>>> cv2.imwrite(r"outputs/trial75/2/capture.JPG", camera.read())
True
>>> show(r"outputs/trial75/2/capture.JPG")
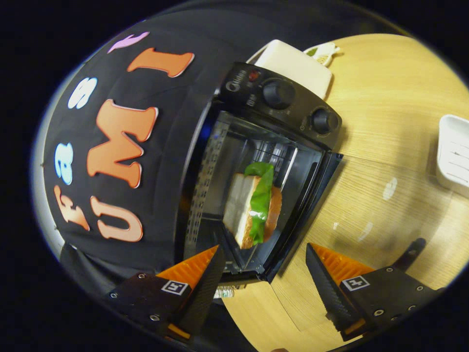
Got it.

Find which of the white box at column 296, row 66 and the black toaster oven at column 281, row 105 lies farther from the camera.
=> white box
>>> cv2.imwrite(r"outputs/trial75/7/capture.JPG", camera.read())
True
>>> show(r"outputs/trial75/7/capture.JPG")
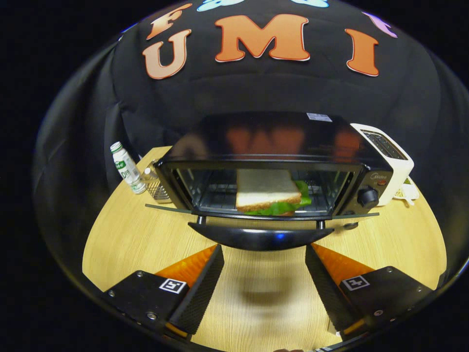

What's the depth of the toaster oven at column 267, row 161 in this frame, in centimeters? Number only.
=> 17.3
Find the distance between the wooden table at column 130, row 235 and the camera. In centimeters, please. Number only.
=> 32.7
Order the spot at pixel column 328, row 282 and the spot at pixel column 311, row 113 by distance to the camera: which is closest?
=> spot at pixel column 328, row 282
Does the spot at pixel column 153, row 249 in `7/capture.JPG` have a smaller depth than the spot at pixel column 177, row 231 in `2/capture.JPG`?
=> no
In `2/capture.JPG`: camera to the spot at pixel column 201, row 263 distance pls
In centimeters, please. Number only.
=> 10.9
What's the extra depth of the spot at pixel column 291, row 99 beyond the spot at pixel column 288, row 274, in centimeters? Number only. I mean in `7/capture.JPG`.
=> 30.5
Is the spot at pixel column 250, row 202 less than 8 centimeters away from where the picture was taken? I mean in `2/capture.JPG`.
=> no
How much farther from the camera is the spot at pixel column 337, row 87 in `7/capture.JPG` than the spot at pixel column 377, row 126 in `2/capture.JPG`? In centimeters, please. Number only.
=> 28.0
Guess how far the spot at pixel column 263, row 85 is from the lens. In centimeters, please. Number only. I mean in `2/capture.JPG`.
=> 12.7
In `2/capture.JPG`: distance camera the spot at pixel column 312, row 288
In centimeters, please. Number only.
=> 16.5
